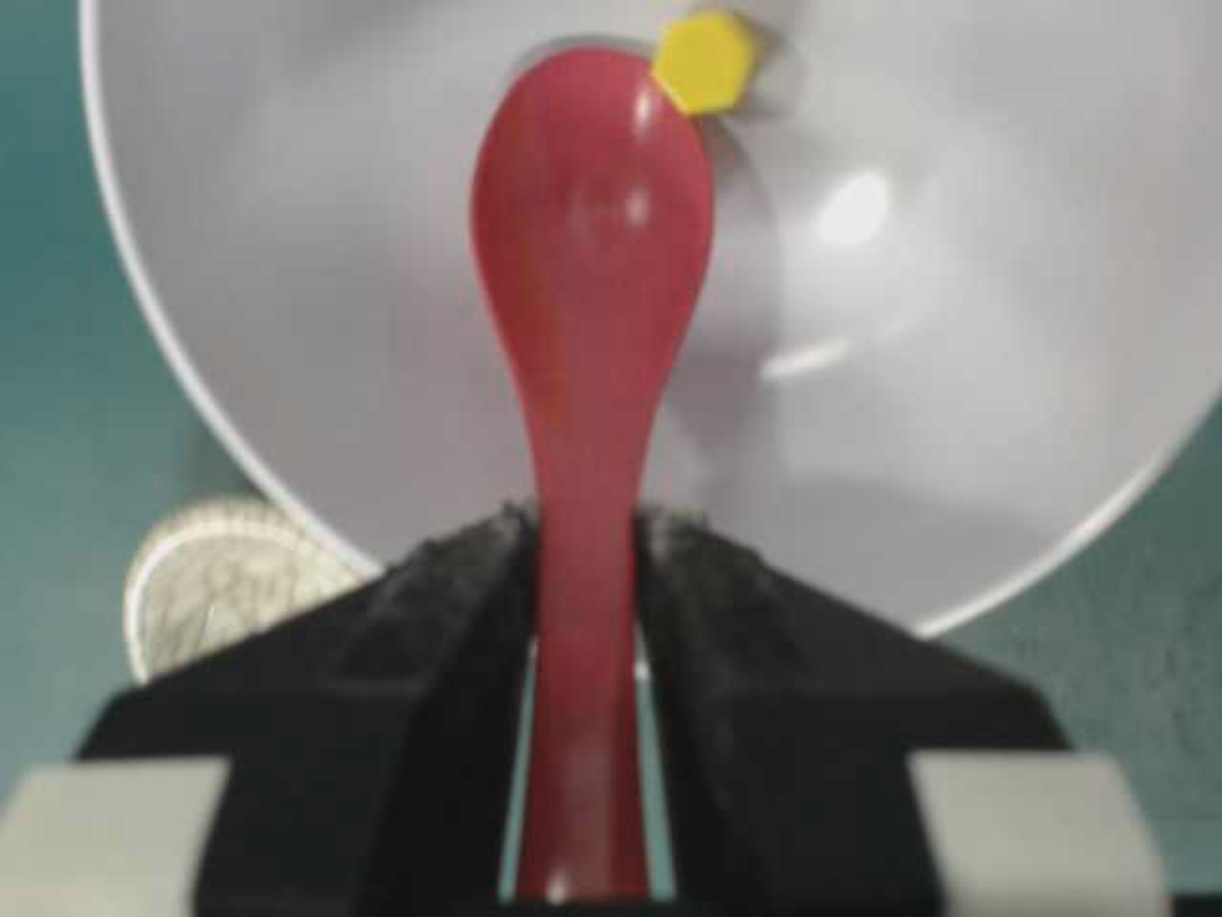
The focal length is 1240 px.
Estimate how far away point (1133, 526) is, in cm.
22.4
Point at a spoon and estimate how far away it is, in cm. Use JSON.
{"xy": [594, 251], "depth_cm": 18.1}
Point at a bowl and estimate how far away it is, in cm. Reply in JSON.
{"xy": [917, 383], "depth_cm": 18.5}
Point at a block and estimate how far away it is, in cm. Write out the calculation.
Location: (705, 63)
Endpoints: (661, 40), (750, 84)
Size in the image = sqrt((750 - 661)^2 + (84 - 40)^2) = 99 px
Real size ≈ 1.6 cm
Distance from the camera = focal length * real size / size in the image = 1240 * 1.6 / 99 = 20.0 cm
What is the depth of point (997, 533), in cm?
16.2
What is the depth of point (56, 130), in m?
0.246
